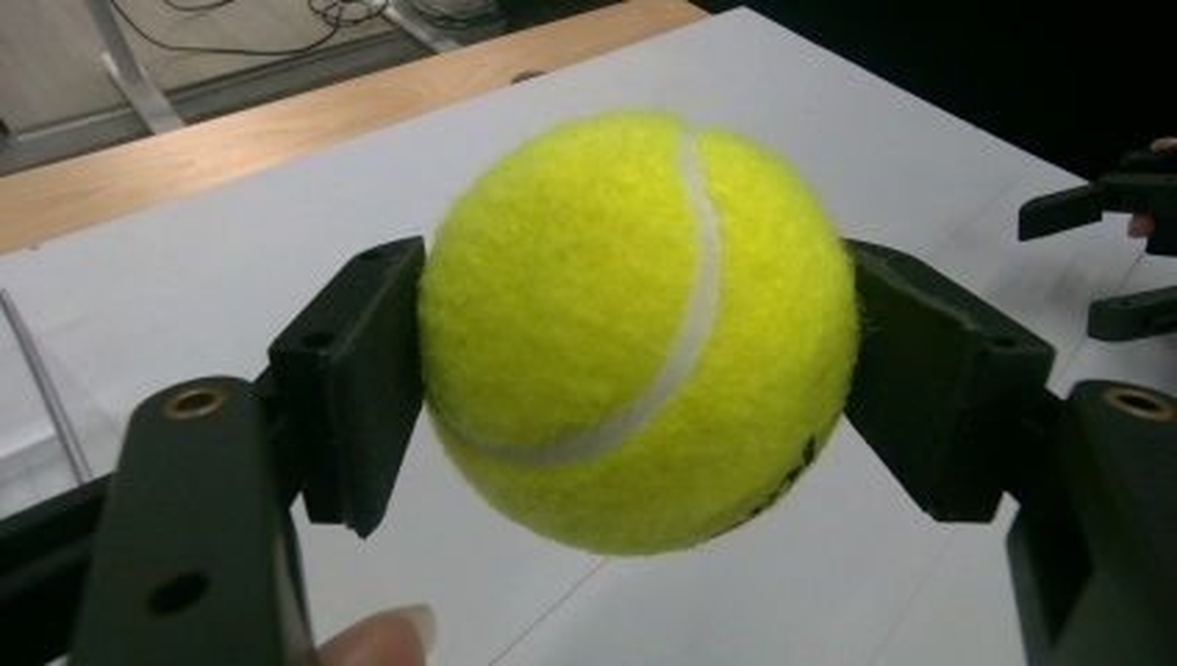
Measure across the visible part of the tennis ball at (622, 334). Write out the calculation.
True span ≈ 6.5 cm
Endpoints: (423, 334), (856, 334)
Span in the image = 856 - 423 = 433 px
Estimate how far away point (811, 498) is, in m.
0.264
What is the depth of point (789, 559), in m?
0.245
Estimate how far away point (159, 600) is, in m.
0.050
